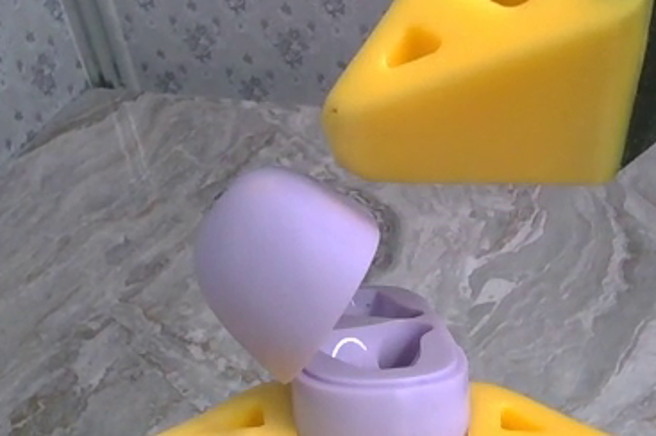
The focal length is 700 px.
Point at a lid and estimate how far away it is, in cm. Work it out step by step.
Pixel: (281, 258)
Opposite edges: (229, 333), (324, 188)
Span in pixels = sqrt((324 - 229)^2 + (333 - 188)^2) = 173 px
Actual span: about 1.8 cm
Depth = focal length * actual span / span in pixels = 700 * 1.8 / 173 = 7.3 cm
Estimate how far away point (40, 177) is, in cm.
68.6
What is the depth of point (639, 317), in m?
0.497
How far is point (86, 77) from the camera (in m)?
0.861
